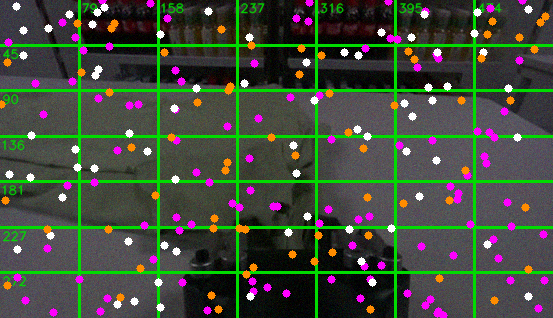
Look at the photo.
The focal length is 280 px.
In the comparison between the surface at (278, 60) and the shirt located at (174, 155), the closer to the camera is the shirt located at (174, 155).
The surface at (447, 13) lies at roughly 1.119 m from the camera.
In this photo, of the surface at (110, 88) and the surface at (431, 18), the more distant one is the surface at (431, 18).
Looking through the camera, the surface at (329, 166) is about 0.346 m away.
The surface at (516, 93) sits 1.023 m from the camera.
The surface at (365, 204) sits 0.288 m from the camera.
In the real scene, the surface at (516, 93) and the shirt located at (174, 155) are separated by 1.225 m, point to point.
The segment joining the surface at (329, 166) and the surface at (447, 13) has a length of 1.150 m.
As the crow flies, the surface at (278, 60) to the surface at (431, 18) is 0.652 m.
